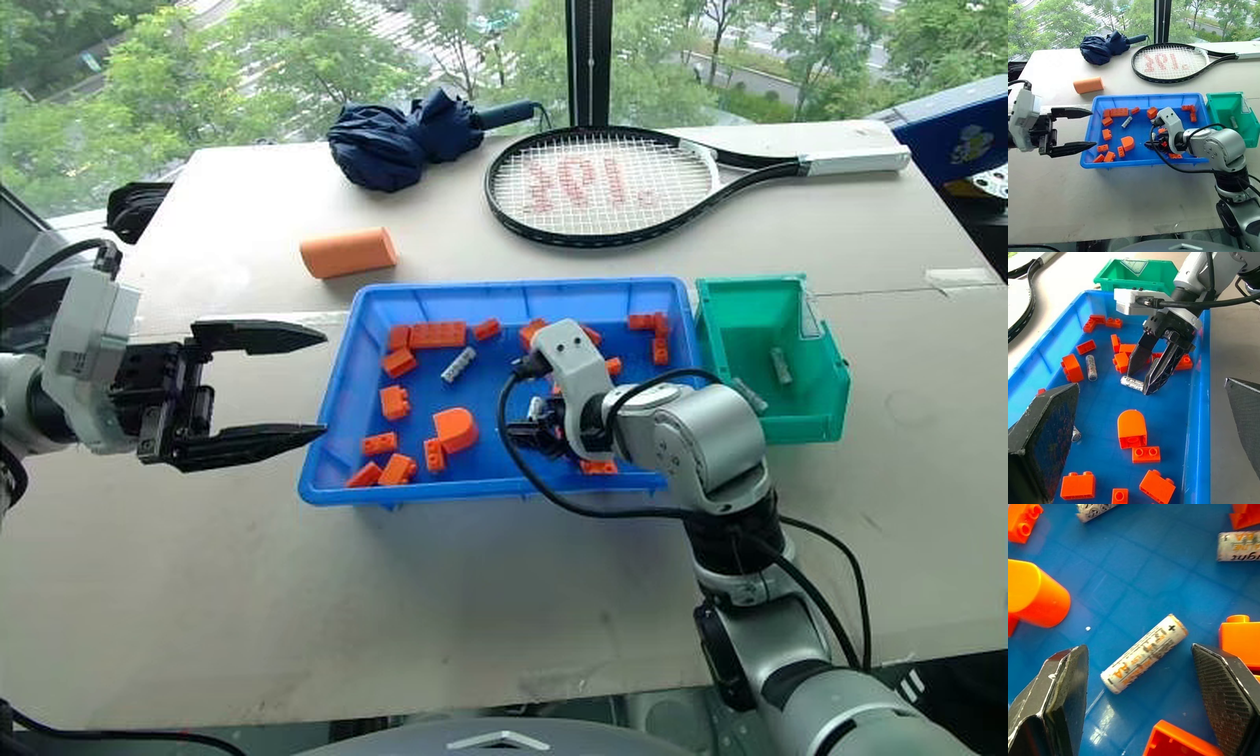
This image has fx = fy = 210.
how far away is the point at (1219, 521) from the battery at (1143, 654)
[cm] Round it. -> 9 centimeters
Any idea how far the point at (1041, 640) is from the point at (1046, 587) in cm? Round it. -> 4 centimeters
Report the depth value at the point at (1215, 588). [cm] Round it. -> 11 centimeters
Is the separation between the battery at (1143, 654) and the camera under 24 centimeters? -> yes
